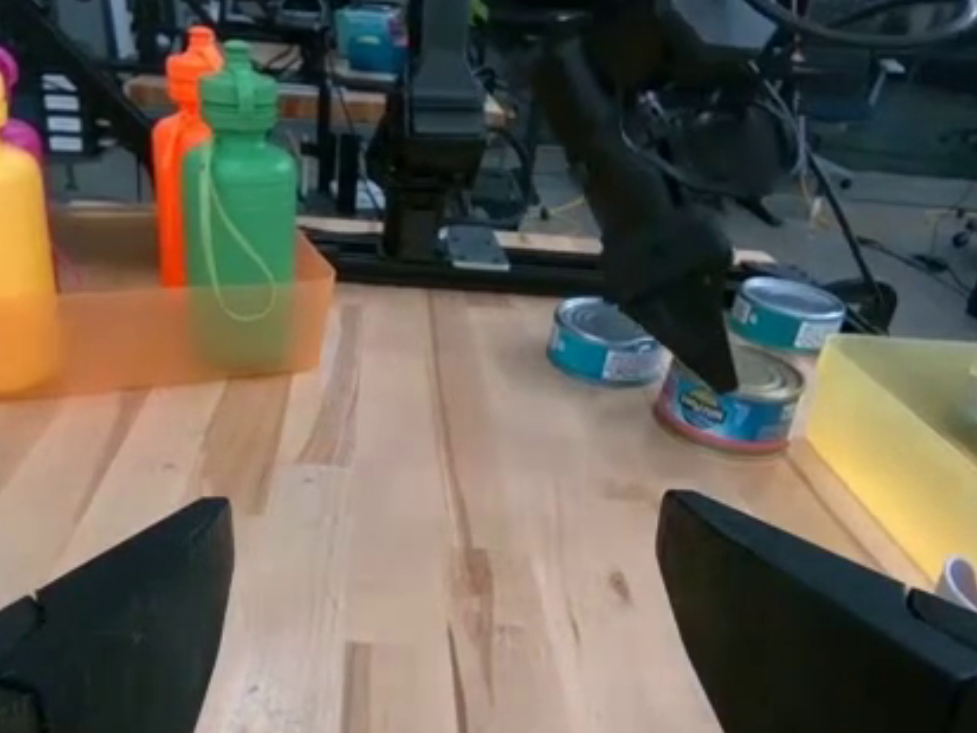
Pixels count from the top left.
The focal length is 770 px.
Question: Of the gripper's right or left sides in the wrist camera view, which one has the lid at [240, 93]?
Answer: left

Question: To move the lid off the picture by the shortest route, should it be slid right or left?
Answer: left

